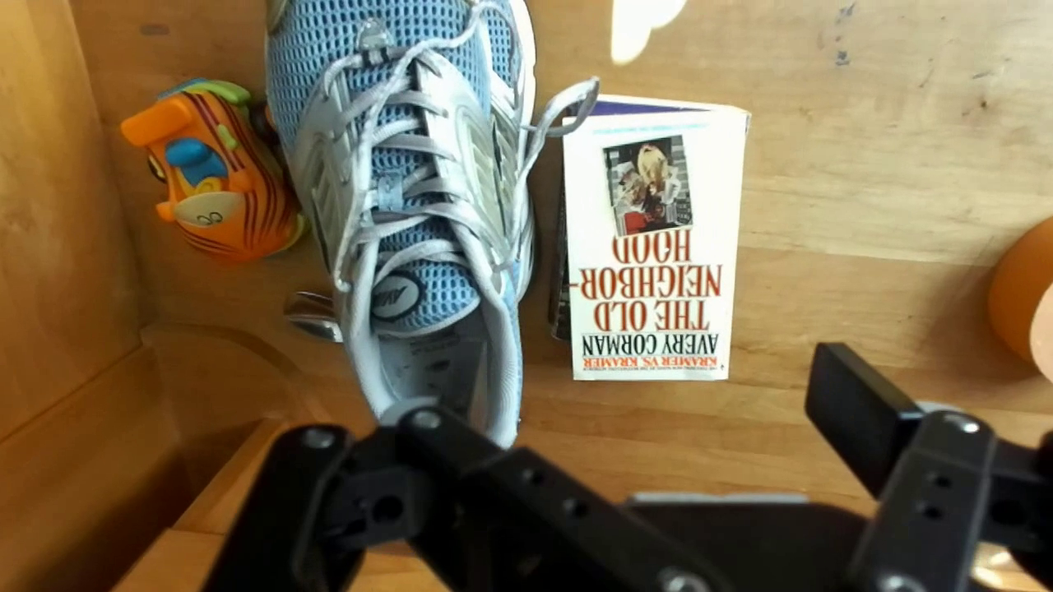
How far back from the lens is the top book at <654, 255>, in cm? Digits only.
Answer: 38.1
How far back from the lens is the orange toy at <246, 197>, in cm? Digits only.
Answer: 38.6
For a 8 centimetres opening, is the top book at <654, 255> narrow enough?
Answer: No
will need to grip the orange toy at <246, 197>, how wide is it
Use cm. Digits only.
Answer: 7.2
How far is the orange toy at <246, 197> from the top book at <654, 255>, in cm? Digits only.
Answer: 26.3
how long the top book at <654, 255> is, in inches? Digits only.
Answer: 7.3
